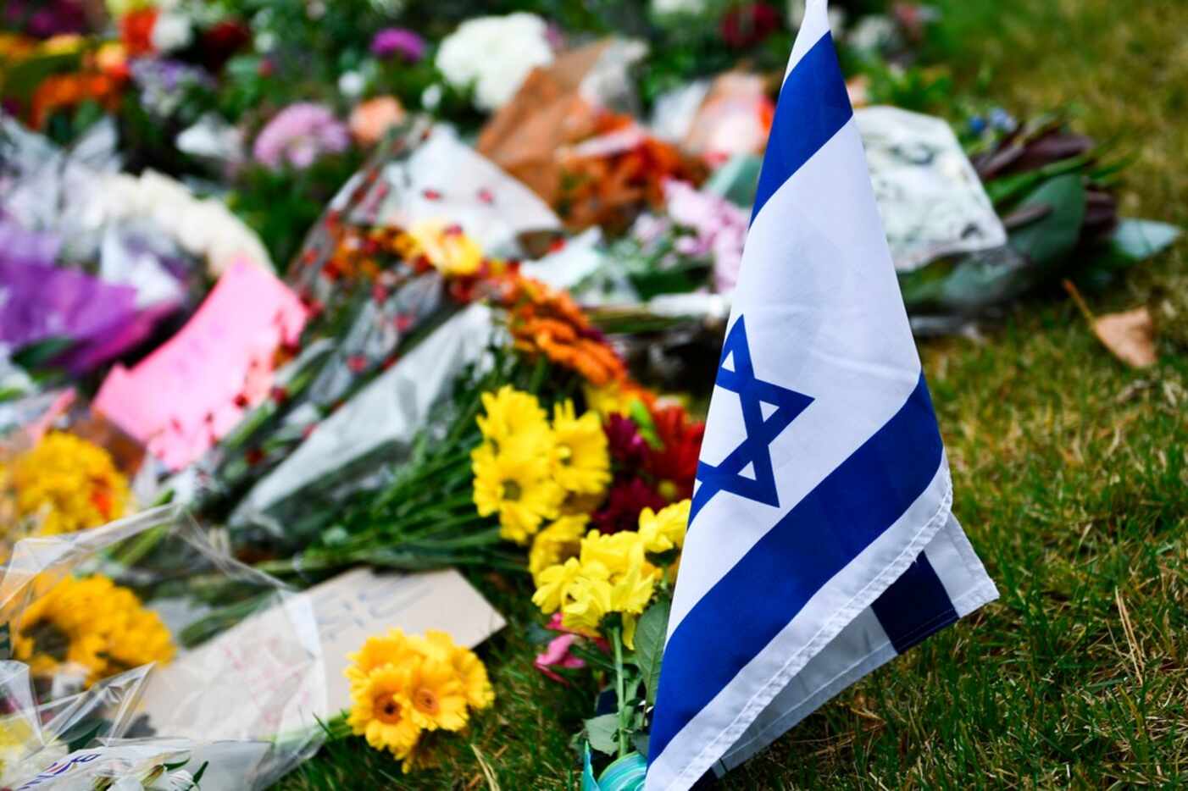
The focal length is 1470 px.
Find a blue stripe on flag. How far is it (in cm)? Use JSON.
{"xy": [795, 563], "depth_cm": 89.7}
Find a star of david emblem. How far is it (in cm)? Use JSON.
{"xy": [758, 428], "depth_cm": 89.6}
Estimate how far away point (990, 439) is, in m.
1.280
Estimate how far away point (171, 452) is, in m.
1.418
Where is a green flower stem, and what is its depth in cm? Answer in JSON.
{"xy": [620, 689], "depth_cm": 96.6}
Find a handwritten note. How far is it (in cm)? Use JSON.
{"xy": [286, 666], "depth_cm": 114.0}
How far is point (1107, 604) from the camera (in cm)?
103.3
